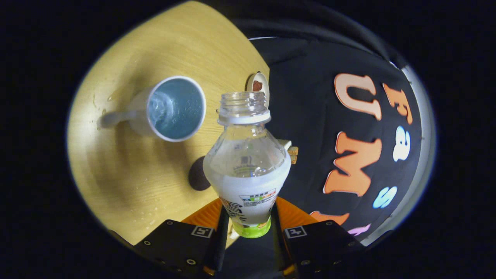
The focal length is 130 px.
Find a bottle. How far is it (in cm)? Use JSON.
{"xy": [247, 162], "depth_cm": 7.3}
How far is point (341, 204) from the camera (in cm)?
48.4
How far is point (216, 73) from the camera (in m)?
0.300
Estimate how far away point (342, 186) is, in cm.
49.2
